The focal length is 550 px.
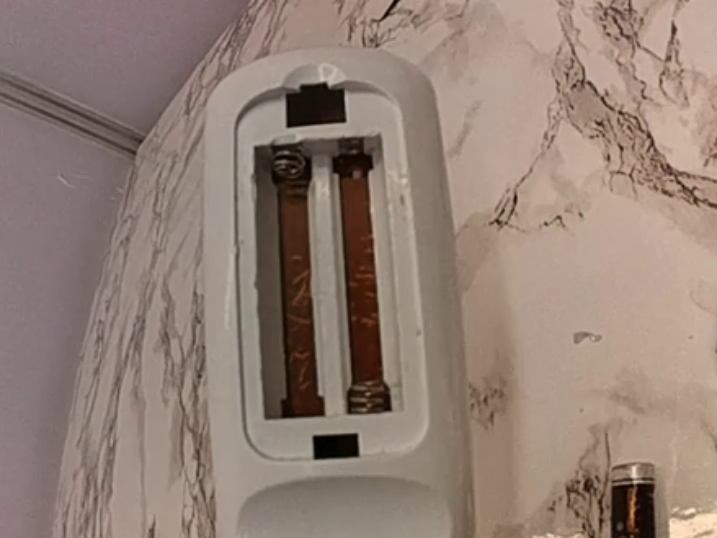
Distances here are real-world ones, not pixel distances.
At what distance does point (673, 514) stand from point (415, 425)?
6.6cm

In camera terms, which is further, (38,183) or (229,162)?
(38,183)

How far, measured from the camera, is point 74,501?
0.45 meters

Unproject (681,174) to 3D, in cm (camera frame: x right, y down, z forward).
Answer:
(8.3, -2.6, 12.4)

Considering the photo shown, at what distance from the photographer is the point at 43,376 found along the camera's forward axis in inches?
23.26

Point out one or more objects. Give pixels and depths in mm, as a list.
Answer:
- white remote control (338, 358): 85 mm

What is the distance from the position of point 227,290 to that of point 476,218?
0.362ft

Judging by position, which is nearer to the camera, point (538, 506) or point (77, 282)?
point (538, 506)

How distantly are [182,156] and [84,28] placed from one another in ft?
1.06

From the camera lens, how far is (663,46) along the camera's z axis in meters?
0.14

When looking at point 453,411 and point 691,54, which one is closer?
point 453,411

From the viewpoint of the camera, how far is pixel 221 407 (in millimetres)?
83

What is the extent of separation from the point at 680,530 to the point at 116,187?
2.742 feet

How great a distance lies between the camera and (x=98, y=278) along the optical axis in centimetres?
66.9

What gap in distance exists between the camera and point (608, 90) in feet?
0.50

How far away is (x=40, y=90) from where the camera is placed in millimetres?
722

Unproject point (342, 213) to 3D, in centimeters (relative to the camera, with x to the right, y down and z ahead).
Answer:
(-0.3, -0.9, 9.2)

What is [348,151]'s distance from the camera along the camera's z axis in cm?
9.4
